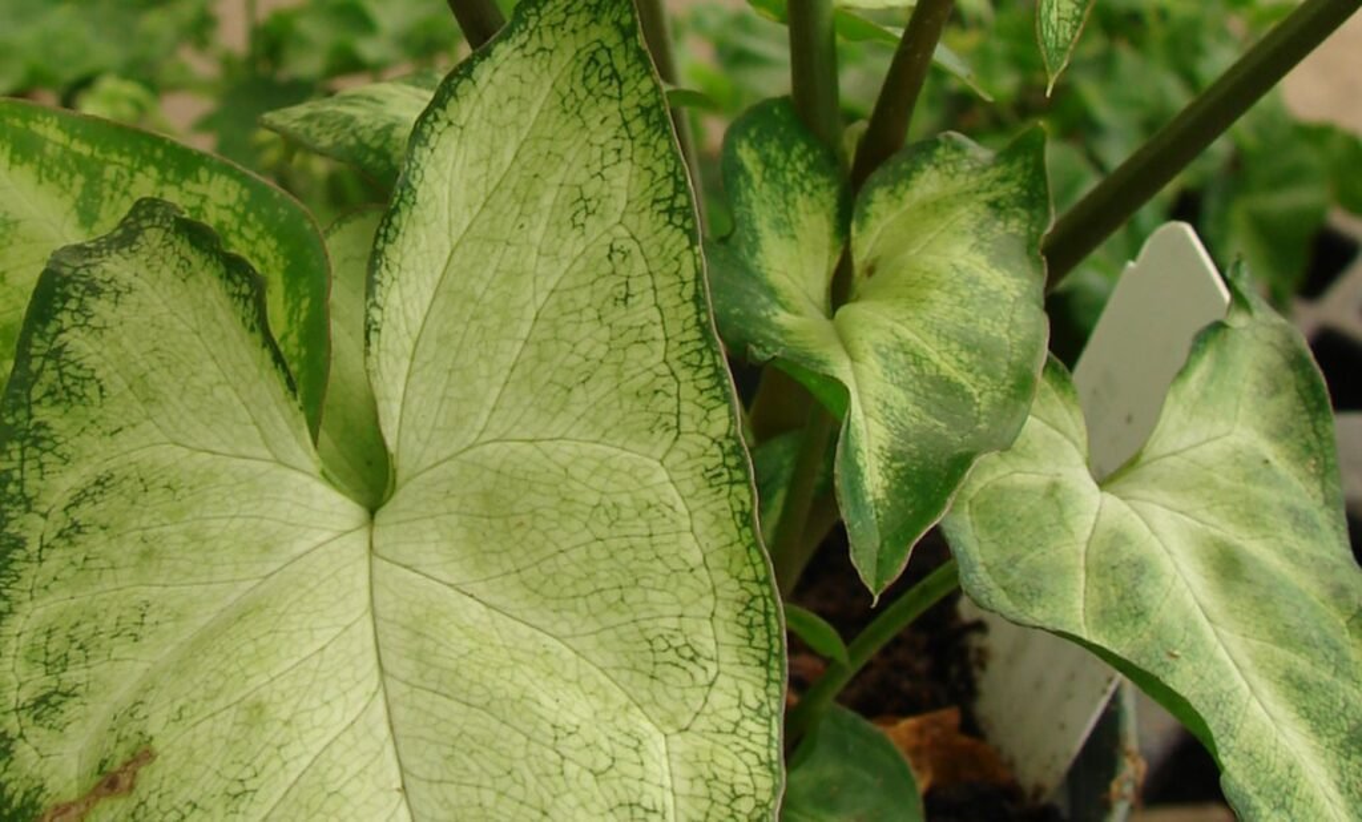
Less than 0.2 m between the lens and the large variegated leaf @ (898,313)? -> No
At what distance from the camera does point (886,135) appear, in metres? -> Approximately 0.362 m
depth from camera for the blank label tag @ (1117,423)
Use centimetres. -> Approximately 40.5 cm
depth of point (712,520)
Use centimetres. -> Approximately 27.3 cm
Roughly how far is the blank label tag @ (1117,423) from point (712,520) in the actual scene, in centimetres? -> Approximately 15.5 cm
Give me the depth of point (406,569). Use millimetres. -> Approximately 284 mm
